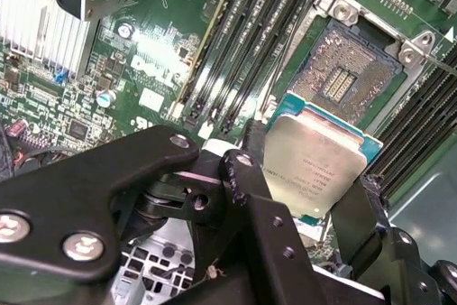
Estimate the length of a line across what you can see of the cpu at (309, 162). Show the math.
True size ≈ 4.2 cm
Edges: (265, 137), (349, 186)
Apparent size = √((349 - 265)² + (186 - 137)²) = 97 px
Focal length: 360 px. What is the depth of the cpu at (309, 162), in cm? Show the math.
Depth = focal length × true size / apparent size = 360 × 4.2 / 97 = 15.6 cm
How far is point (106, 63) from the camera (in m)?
0.210
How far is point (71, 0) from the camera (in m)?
0.130
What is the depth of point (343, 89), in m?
0.216
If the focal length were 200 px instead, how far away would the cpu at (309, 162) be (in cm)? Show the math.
Depth = focal length × true size / apparent size = 200 × 4.2 / 97 = 8.7 cm
